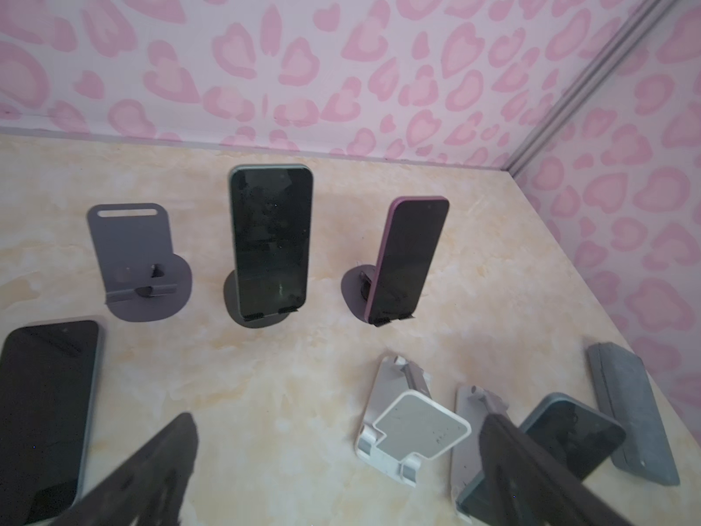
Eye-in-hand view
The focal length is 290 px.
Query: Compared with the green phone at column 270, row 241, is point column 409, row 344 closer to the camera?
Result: No
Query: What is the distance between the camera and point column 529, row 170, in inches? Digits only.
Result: 28.7
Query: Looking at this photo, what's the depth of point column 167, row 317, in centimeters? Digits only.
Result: 30.8
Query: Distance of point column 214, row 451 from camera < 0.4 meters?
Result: Yes
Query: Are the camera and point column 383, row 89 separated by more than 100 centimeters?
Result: No
